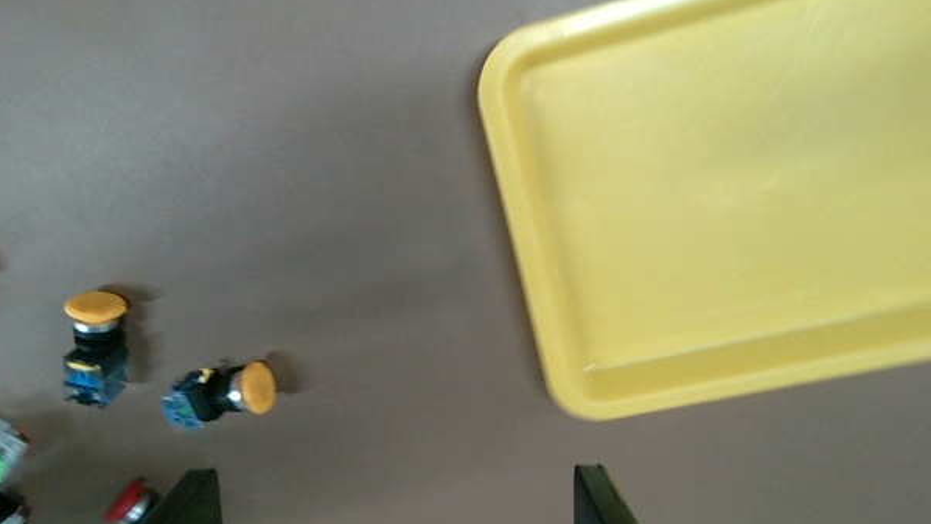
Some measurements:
Input: Would cropping away the left half of this picture keep the yellow button at 97,307 in view?
1: yes
2: no
Output: 2
Input: Suppose a toy car drives from the yellow button at 97,307 straight to the photo's left side. Does it have to cross the middle of the photo?
1: no
2: yes
Output: 1
